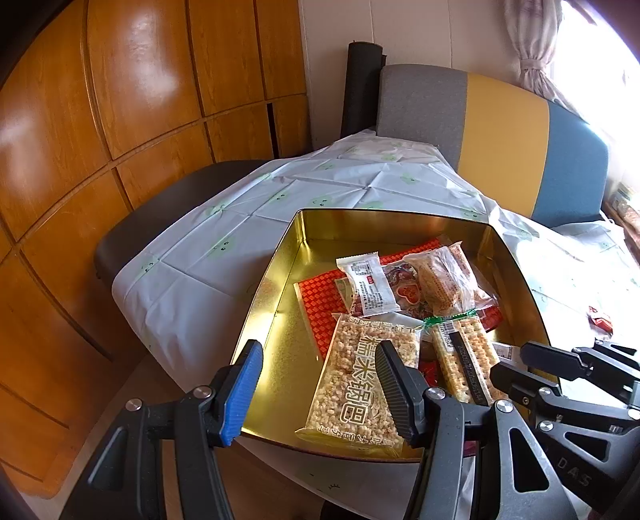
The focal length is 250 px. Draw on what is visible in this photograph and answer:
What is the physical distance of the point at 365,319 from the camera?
20.9cm

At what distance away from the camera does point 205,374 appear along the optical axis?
22.0cm

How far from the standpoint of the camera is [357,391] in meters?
0.17

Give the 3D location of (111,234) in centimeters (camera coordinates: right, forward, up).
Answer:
(-56.0, 48.4, 12.3)

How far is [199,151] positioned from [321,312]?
821 millimetres

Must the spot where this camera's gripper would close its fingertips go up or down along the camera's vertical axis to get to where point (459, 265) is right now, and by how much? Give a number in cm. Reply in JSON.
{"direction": "up", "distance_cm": 5.0}

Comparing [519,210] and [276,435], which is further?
[519,210]

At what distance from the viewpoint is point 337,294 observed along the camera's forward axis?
0.879 feet

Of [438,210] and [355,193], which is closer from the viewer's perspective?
[438,210]

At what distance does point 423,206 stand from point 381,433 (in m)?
0.38

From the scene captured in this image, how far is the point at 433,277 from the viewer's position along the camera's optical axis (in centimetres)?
22.4

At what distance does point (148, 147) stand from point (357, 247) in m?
0.73

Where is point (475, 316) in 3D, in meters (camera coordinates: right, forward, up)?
(0.141, 0.187, -0.033)

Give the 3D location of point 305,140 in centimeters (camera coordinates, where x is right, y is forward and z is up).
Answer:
(-7.3, 128.4, 81.9)

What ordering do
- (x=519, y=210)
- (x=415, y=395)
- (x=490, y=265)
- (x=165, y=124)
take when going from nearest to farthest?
1. (x=415, y=395)
2. (x=490, y=265)
3. (x=165, y=124)
4. (x=519, y=210)

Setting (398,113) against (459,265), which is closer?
(459,265)

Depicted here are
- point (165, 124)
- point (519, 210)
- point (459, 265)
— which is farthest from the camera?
point (519, 210)

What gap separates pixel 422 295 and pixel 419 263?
33 millimetres

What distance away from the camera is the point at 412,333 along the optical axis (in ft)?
0.61

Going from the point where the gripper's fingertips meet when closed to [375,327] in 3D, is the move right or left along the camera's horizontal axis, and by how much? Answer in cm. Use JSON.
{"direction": "right", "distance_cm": 4.7}

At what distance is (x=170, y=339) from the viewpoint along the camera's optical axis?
250mm

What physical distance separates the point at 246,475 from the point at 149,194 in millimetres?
941

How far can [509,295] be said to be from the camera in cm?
22.6

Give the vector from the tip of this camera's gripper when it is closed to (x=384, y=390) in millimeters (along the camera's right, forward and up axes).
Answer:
(29, -34, -13)

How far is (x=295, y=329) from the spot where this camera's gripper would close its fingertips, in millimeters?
120

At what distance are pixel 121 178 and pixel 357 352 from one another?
2.554ft

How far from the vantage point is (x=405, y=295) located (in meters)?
0.24
